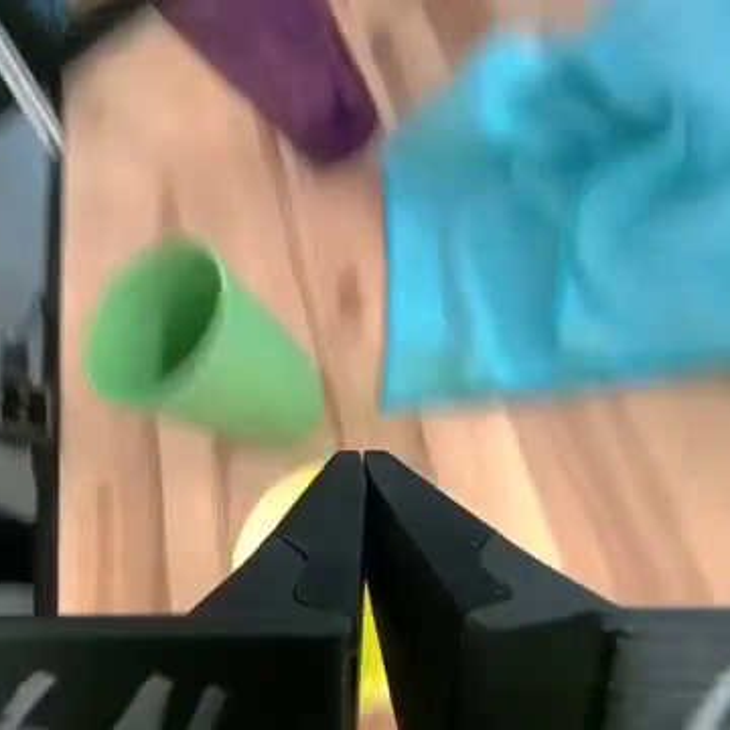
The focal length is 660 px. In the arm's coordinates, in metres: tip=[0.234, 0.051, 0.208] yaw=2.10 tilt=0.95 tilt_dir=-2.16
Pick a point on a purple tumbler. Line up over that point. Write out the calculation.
Purple tumbler: pixel (272, 43)
Where the gripper would land: (598, 610)
Gap right in the image ≈ -0.095 m
Gap up in the image ≈ 0.285 m
Image right, in the arm's axes = (cos(yaw), sin(yaw)) = (cos(2.10), sin(2.10)) = (-0.505, 0.863)
Image up, in the arm's axes = (-sin(yaw), cos(yaw)) = (-0.863, -0.505)
Move = gap right · image right + gap up · image up = -0.095 · (-0.505, 0.863) + 0.285 · (-0.863, -0.505) = (-0.198, -0.226) m
Goal = tip + move = (0.234, 0.051) + (-0.198, -0.226) = (0.036, -0.175) m
Distance to move = √((-0.198)² + (-0.226)²) = 0.300 m
Already lined up (within 0.02 m)? 0.300 ≥ 0.02, so no
